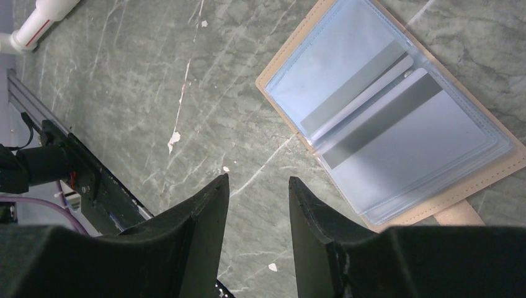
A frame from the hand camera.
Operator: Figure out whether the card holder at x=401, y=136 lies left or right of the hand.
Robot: right
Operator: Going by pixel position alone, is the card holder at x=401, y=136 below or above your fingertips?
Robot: above
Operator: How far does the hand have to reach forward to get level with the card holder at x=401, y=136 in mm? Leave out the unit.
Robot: 32
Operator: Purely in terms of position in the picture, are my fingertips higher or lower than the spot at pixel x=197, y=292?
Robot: higher
